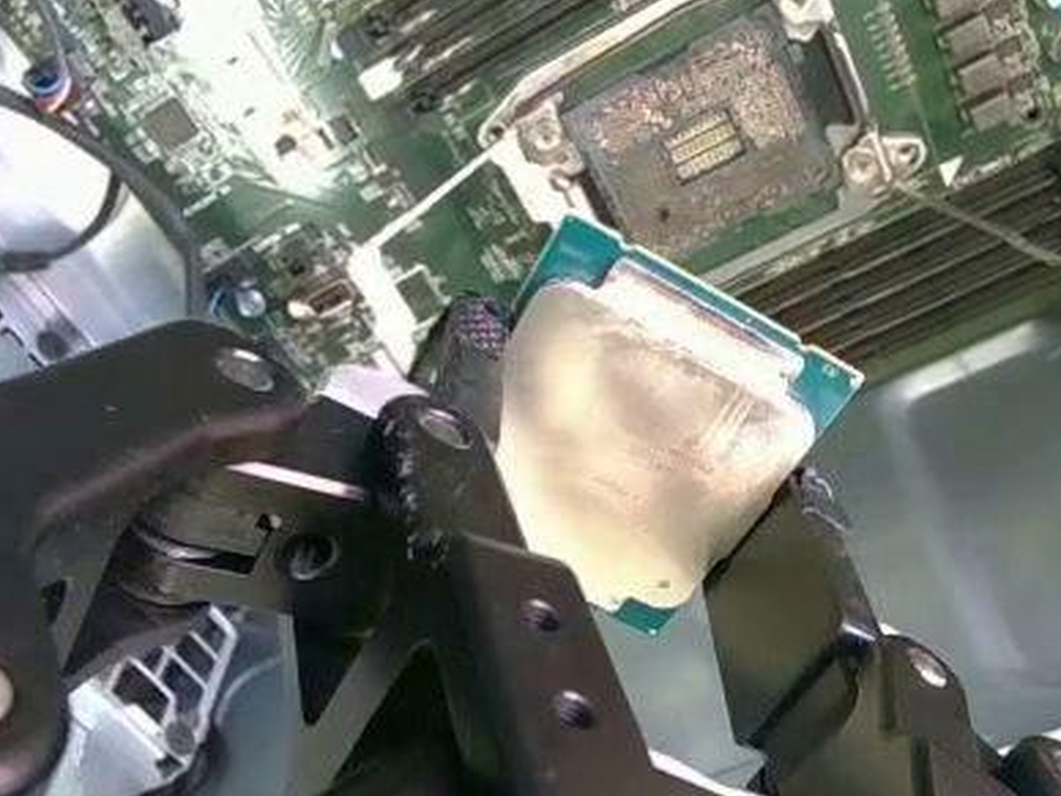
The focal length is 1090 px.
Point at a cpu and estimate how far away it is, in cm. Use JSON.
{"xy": [654, 436], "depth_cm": 14.3}
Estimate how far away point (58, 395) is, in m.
0.088
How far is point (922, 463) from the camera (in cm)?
29.7
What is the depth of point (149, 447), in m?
0.088
